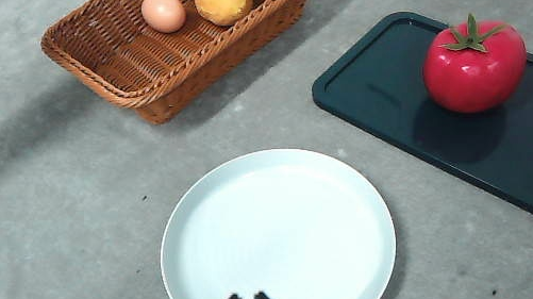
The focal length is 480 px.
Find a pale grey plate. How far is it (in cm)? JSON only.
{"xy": [216, 259], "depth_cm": 39.5}
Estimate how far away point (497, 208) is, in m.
0.382
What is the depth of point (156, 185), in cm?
45.9
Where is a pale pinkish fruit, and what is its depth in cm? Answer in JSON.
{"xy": [164, 12], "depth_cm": 55.2}
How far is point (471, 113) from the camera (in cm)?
43.4
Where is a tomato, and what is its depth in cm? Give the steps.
Pixel: (473, 64)
Edges: (427, 53), (520, 78)
Apparent size = sqrt((520 - 427)^2 + (78 - 53)^2) = 96 px
True size: about 7.7 cm
Depth = focal length * true size / apparent size = 480 * 7.7 / 96 = 38.5 cm
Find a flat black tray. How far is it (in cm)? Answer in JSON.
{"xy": [504, 151], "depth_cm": 40.5}
